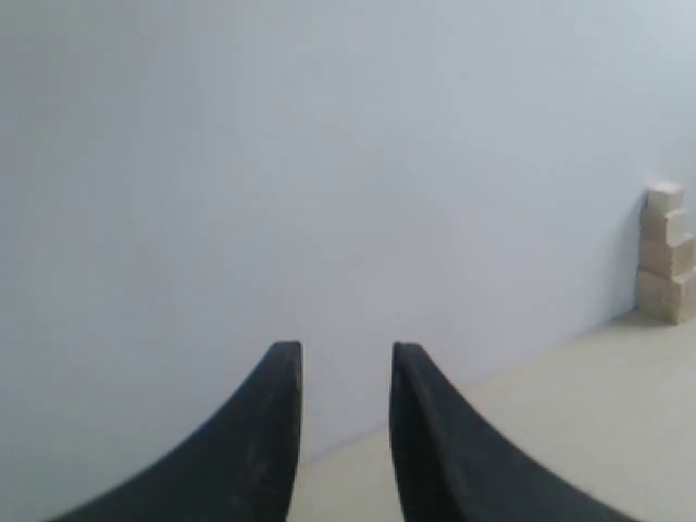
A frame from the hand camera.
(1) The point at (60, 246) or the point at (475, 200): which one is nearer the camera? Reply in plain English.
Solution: The point at (60, 246) is the nearer one.
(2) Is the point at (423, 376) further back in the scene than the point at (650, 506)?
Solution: No
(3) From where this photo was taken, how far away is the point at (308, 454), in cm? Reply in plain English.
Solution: Depth: 77.6 cm.
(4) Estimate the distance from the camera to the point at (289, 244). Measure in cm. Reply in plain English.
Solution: Looks like 64.6 cm.
